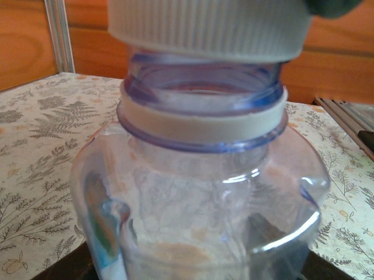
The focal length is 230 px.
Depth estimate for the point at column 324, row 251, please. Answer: 20.5 cm
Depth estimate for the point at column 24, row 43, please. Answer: 56.3 cm
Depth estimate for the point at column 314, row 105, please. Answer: 61.8 cm
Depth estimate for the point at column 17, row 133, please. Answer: 33.9 cm
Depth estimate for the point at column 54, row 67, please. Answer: 67.4 cm
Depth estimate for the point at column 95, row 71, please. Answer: 68.6 cm
